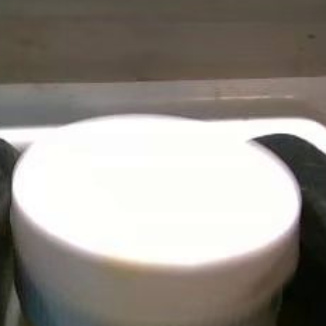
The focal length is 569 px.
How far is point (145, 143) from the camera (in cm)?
8.6
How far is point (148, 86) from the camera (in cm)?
15.1
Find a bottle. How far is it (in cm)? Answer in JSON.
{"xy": [155, 231], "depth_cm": 6.6}
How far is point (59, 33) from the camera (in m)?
0.137
